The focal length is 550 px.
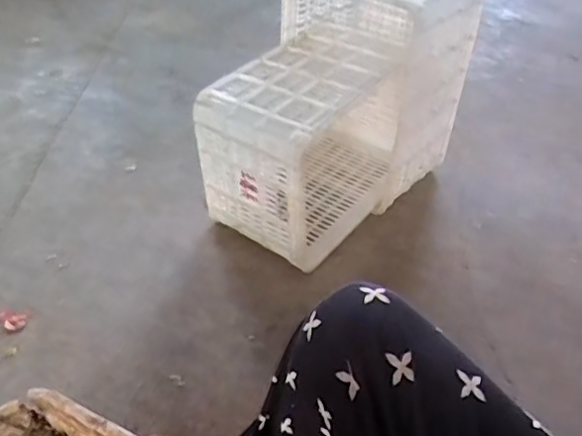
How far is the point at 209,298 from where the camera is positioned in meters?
1.155

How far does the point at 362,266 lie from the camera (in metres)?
1.214

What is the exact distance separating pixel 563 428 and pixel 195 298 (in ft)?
2.688

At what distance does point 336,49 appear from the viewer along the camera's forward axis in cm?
125.7

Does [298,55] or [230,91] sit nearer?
[230,91]

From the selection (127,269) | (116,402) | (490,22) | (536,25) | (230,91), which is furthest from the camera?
(490,22)

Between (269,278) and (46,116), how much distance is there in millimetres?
1046

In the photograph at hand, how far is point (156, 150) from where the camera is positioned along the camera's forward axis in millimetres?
1620

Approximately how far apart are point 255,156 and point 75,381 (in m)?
0.516

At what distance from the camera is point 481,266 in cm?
119.3

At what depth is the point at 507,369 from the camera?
46.20 inches

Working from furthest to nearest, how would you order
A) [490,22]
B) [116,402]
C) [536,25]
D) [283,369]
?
[490,22] → [536,25] → [116,402] → [283,369]

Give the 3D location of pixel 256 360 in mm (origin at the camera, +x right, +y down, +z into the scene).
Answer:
(-67, 276, 1072)

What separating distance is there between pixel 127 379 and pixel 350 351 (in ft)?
2.065

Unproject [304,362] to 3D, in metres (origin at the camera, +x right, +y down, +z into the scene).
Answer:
(0.014, 0.146, 0.559)

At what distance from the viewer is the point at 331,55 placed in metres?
1.229

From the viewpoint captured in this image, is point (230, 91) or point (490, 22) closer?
point (230, 91)

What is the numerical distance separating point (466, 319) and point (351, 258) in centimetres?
27.5

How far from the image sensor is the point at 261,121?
1.053 metres

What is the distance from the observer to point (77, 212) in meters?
1.412

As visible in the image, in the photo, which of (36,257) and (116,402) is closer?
(116,402)

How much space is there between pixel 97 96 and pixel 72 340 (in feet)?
3.352

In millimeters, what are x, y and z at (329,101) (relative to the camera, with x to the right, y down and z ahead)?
(75, -226, 1074)
